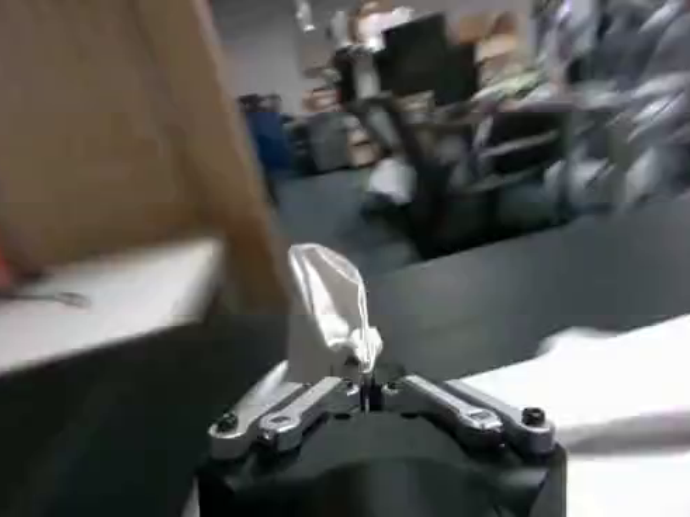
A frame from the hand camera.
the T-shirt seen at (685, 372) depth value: 0.31 m
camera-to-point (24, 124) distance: 1.22 m
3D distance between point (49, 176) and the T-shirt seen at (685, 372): 1.45 m
